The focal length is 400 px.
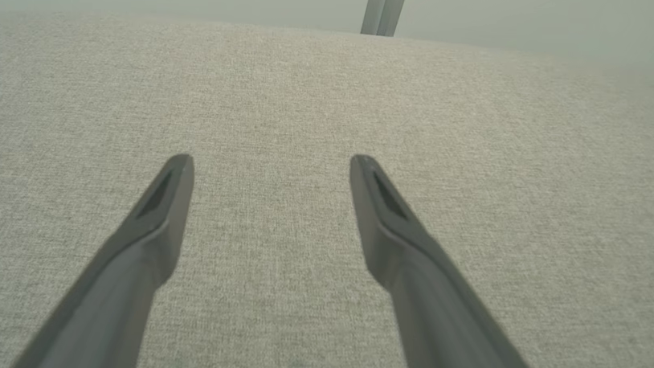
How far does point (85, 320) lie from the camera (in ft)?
0.201

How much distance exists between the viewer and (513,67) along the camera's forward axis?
41.7cm

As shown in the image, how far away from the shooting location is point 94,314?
0.206ft

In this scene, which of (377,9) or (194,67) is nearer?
(194,67)

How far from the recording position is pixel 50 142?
21.2 cm

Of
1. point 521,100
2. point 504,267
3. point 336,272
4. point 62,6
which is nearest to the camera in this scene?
point 336,272

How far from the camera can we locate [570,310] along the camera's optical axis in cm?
21.0

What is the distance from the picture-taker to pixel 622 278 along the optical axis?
0.229m

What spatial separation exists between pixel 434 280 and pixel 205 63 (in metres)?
0.290

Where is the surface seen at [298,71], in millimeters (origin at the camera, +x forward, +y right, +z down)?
(325, -23, -96)

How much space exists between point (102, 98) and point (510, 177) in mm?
278

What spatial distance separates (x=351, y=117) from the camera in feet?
0.934

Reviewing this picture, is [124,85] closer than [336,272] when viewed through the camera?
No

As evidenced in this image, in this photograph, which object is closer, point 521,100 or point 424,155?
point 424,155

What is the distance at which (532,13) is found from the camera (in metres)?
0.769

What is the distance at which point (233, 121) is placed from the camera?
0.258 m

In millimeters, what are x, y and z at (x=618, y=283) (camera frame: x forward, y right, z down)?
(227, 147, 50)

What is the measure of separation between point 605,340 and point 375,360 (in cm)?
11.1

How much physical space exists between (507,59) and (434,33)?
0.369m

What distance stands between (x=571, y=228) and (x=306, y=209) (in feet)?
0.495

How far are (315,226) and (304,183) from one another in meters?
0.030

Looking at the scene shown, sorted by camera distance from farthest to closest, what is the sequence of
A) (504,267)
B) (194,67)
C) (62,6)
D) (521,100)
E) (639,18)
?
(639,18), (62,6), (521,100), (194,67), (504,267)

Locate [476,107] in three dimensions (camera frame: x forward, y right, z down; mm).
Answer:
(328, 117, -62)
